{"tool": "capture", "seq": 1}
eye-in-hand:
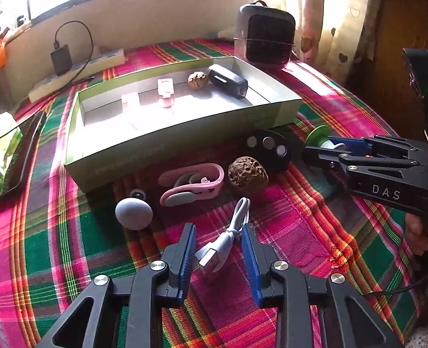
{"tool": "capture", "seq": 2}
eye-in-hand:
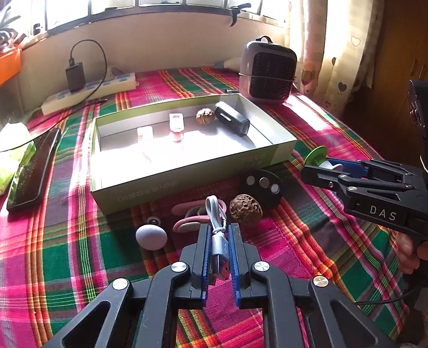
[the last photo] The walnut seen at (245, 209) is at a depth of 15.9 centimetres.
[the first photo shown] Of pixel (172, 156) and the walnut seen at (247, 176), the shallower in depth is the walnut seen at (247, 176).
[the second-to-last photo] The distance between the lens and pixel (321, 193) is 15.3 centimetres.
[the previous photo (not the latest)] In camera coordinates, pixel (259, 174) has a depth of 13.1 centimetres.
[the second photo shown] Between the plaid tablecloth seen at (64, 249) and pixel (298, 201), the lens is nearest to the plaid tablecloth seen at (64, 249).
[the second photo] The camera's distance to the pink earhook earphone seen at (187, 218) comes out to 16.1 centimetres.
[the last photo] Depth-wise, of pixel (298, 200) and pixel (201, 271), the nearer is pixel (201, 271).
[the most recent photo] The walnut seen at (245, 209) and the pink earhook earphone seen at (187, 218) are 5.1 centimetres apart.
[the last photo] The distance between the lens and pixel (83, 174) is 19.9 centimetres.
